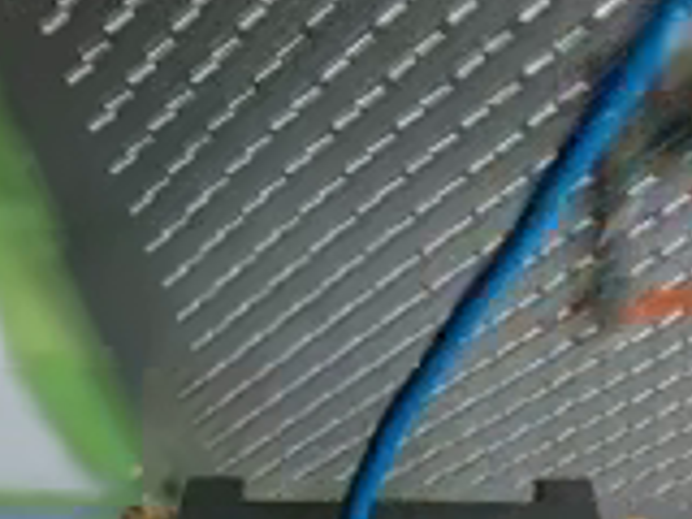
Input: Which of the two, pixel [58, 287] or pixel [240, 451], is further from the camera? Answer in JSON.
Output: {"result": "pixel [240, 451]"}
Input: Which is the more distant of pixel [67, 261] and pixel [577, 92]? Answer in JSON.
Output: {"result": "pixel [67, 261]"}
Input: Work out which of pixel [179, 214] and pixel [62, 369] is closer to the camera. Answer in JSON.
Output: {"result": "pixel [179, 214]"}
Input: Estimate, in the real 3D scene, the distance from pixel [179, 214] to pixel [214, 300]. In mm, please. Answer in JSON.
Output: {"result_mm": 48}
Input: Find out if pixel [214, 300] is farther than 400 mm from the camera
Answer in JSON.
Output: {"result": true}
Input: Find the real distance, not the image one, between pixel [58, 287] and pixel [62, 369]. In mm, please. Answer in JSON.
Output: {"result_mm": 58}
